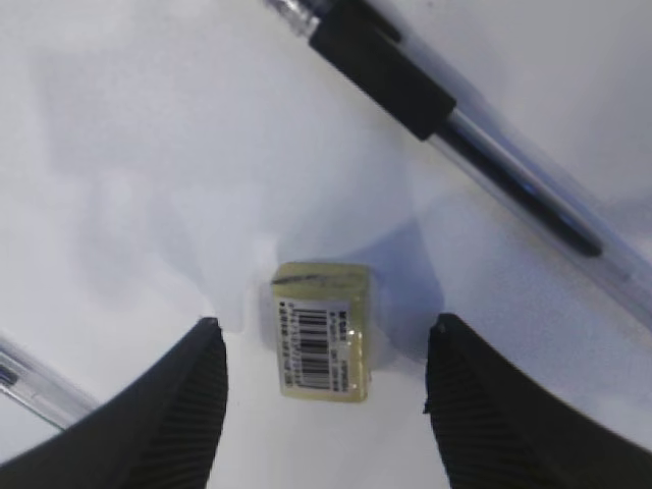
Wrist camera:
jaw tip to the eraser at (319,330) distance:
0.002 metres.
